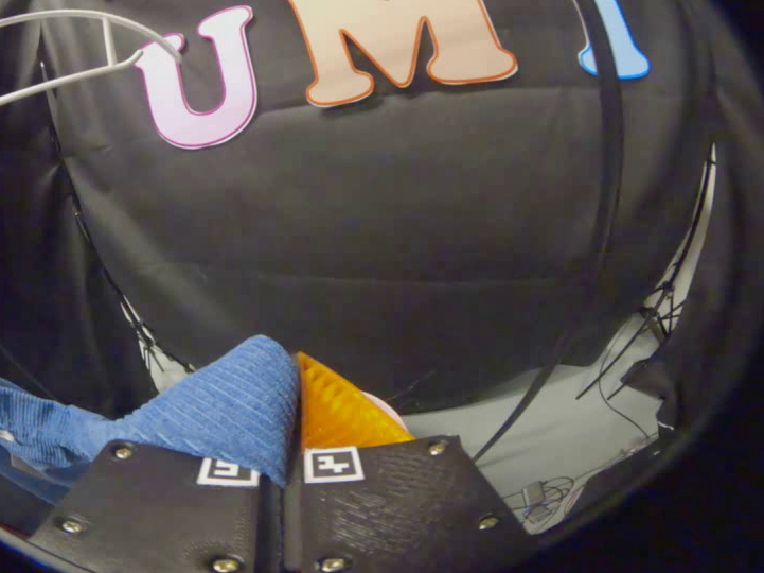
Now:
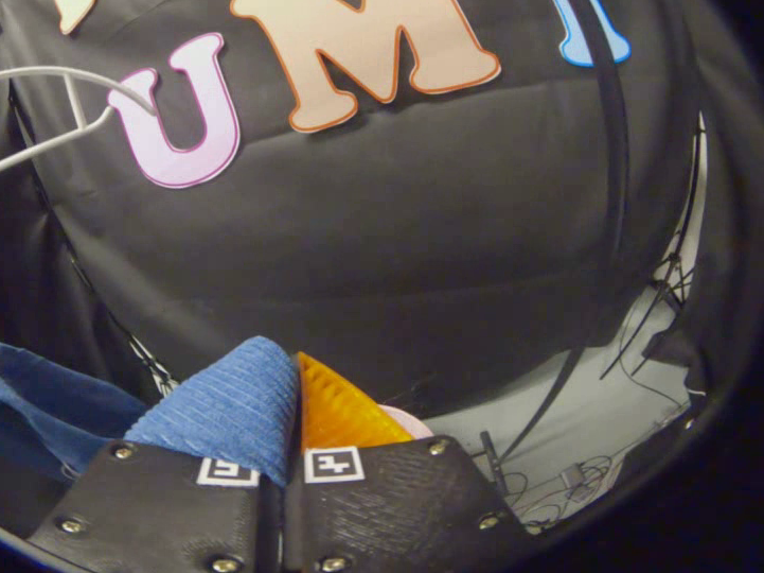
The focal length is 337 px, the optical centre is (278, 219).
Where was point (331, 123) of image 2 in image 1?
[346, 100]
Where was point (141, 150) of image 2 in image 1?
[159, 109]
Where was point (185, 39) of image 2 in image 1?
[216, 10]
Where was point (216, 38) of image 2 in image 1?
[246, 11]
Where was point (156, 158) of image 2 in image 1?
[172, 118]
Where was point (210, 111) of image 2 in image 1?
[231, 79]
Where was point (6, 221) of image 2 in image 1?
[17, 169]
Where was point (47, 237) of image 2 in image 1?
[54, 188]
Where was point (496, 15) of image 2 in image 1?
[518, 17]
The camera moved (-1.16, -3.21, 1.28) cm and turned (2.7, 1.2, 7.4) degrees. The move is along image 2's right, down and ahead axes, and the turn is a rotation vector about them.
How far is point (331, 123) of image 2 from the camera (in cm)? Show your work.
Match in image 1: (346, 100)
Lens distortion: too large to triangulate
Depth ~ 51.0 cm
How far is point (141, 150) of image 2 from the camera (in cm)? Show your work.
Match in image 1: (159, 109)
Lens distortion: too large to triangulate
Depth ~ 64.9 cm
